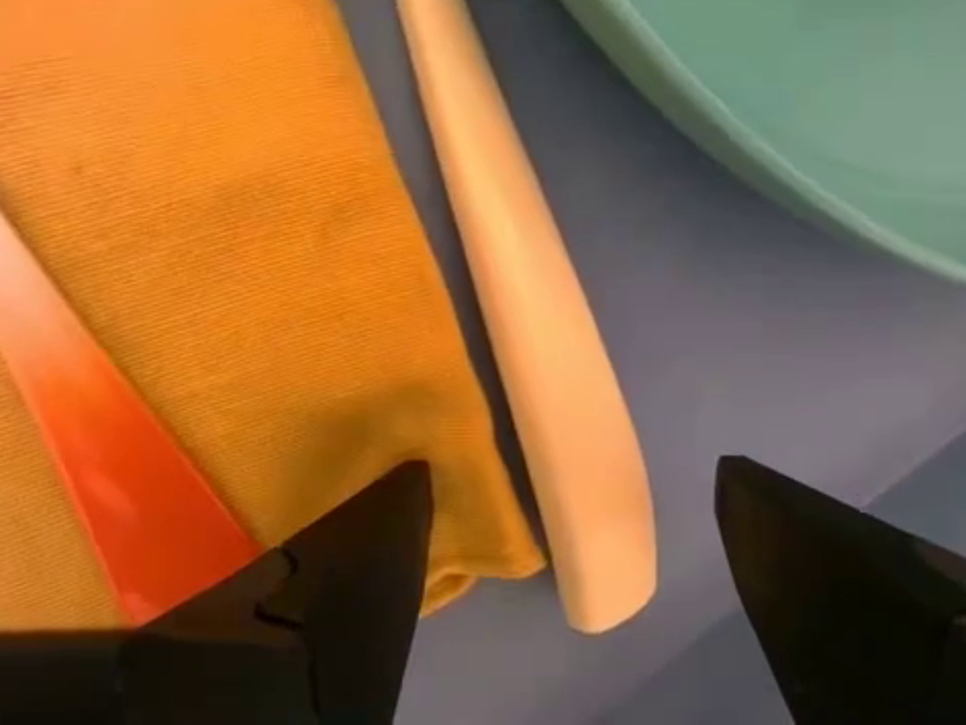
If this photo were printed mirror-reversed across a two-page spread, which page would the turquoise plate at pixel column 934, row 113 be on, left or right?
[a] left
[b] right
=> [a]
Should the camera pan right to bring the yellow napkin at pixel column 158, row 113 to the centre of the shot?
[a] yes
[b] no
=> [b]
